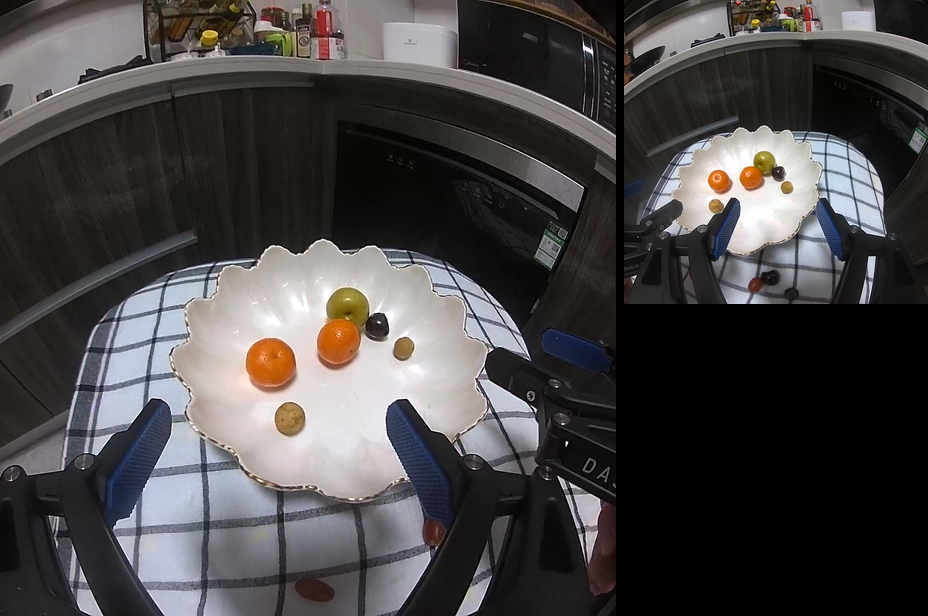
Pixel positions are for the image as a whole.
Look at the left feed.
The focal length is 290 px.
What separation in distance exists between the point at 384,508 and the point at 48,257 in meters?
0.665

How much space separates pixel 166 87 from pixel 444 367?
626 mm

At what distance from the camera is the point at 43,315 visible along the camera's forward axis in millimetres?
435

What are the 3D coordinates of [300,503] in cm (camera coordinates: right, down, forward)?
(-0.2, 15.6, 19.7)

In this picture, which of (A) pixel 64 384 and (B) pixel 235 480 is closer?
(B) pixel 235 480

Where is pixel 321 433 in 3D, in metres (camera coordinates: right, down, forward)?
(0.014, 0.109, 0.239)

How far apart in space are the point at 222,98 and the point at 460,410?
649 millimetres

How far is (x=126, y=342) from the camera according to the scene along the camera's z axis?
11.82 inches

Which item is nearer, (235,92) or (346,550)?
(346,550)

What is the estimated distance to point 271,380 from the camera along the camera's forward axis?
25.2cm

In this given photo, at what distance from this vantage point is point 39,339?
45.0 cm

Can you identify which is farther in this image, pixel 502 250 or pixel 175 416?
pixel 502 250

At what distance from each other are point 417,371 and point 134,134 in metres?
0.592

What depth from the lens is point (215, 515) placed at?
180 millimetres

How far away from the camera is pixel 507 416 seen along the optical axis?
0.814ft

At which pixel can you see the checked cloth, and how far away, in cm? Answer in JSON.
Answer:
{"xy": [234, 521], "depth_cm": 17.9}

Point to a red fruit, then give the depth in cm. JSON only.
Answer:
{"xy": [431, 532], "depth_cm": 16.4}

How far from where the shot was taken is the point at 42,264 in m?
0.391

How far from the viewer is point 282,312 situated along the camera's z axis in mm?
333
